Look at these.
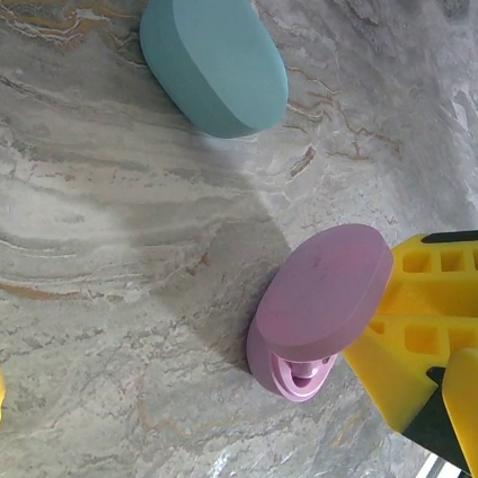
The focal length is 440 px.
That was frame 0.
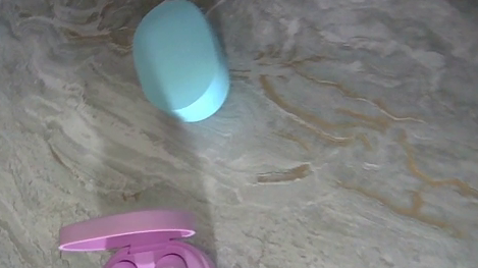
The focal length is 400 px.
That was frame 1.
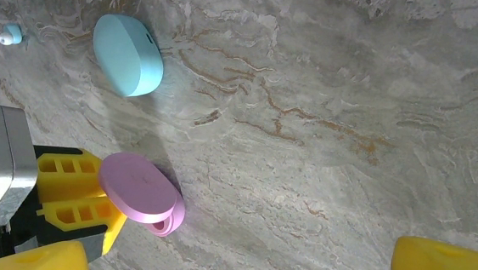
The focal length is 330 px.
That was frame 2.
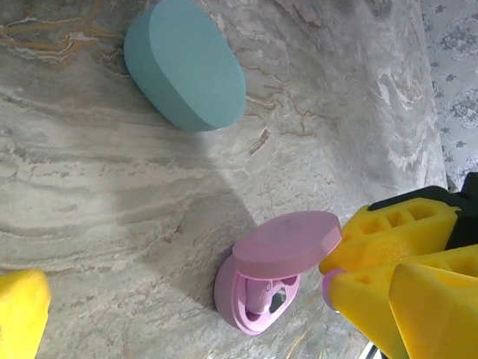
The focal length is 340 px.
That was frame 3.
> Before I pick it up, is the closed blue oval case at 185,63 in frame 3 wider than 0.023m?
yep
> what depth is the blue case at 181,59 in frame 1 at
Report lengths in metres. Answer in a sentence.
The blue case at 181,59 in frame 1 sits about 0.182m away.
